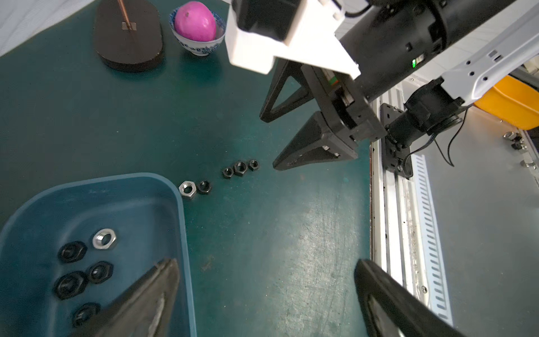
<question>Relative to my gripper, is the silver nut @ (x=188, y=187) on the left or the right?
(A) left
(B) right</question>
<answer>A</answer>
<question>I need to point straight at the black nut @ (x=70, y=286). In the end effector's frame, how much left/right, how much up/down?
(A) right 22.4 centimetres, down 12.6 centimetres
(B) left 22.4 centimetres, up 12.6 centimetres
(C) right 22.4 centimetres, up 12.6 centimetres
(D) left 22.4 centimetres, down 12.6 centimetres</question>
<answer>D</answer>
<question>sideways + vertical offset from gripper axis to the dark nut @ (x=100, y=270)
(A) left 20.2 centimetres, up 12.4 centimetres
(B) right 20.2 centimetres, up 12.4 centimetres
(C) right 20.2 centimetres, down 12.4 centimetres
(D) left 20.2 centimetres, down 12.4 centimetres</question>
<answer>D</answer>
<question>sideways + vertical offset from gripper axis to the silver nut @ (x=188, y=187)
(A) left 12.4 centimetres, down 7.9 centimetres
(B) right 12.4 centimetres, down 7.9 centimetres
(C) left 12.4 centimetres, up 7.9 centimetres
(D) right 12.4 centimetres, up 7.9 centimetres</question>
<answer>A</answer>
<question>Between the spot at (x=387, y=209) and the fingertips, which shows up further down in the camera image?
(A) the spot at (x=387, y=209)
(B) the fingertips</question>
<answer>B</answer>
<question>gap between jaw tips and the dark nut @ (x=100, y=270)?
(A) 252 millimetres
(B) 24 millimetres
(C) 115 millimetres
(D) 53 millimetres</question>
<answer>A</answer>
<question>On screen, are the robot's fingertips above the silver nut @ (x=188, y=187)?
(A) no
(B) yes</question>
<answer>A</answer>
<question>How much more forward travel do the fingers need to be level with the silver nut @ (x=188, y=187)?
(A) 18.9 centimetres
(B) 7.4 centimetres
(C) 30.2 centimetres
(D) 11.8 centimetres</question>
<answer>A</answer>
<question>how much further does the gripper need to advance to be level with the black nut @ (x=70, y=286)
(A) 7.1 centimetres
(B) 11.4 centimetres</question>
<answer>A</answer>
